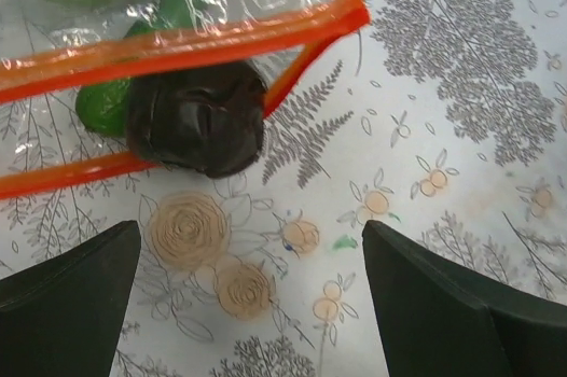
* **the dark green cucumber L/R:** left
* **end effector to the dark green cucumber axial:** 6.4 centimeters
